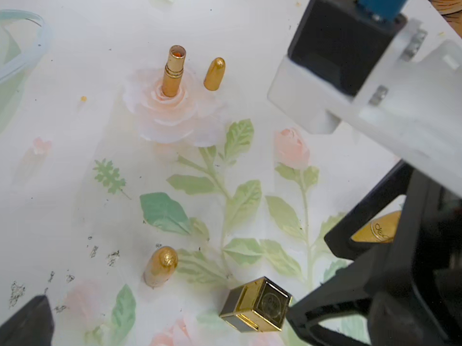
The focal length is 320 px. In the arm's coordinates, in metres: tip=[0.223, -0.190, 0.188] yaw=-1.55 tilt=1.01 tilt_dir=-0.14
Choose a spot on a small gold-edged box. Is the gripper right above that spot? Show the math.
Small gold-edged box: pixel (258, 302)
Going straight down, the gripper lands at: (154, 325)
Offset right in the picture ≈ 0.059 m
Offset up in the picture ≈ 0.012 m
Picture right, in the arm's axes = (cos(yaw), sin(yaw)) = (cos(-1.55), sin(-1.55)) = (0.021, -1.000)
Picture up, in the arm's axes = (-sin(yaw), cos(yaw)) = (1.000, 0.021)
Move = offset right * picture right + offset up * picture up = 0.059 * (0.021, -1.000) + 0.012 * (1.000, 0.021) = (0.013, -0.059) m
New position = tip + move = (0.223, -0.190) + (0.013, -0.059) = (0.236, -0.249) m
Distance to move = sqrt(0.013^2 + (-0.059)^2) = 0.060 m
Lined up (within 0.02 m)? 0.060 >= 0.02, so no
